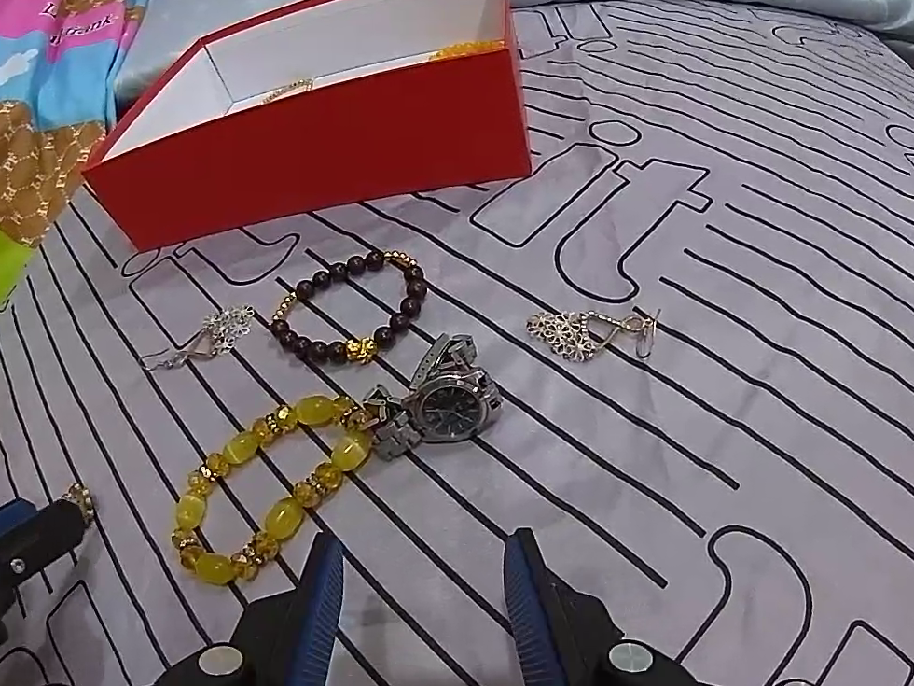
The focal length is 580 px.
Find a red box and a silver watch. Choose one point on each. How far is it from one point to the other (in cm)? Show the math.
Red box: pixel (380, 119), depth: about 22.5 cm
Silver watch: pixel (452, 401), depth: about 18.2 cm
Gap across the image: about 12.4 cm
Depth gap = 22.5 - 18.2 = 4.3 cm
Distance = sqrt(gap across the image^2 + depth gap^2) = sqrt(12.4^2 + 4.3^2) = 13.1 cm
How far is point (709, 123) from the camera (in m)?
0.241
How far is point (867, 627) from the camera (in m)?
0.118
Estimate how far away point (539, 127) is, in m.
0.268
